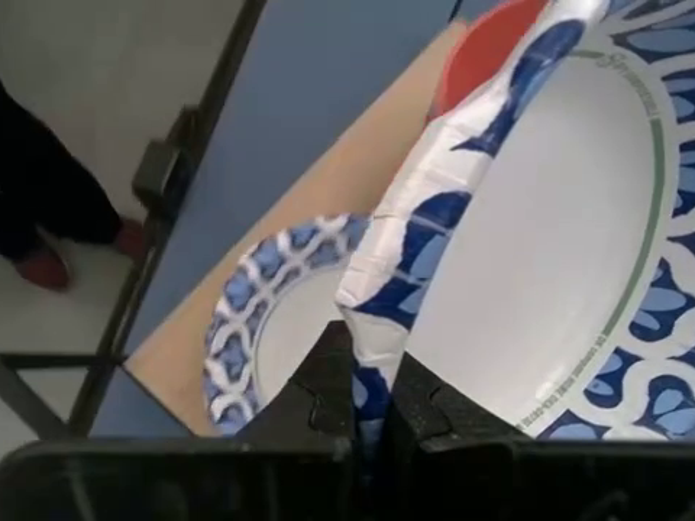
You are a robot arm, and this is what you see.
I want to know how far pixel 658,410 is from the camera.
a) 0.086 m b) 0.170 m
b
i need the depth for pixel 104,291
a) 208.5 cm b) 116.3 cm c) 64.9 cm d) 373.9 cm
b
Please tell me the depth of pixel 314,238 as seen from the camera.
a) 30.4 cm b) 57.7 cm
a
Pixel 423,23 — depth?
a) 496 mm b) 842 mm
a
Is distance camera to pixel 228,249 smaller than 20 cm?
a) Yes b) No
b
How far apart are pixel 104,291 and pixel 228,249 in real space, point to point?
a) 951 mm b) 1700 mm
a
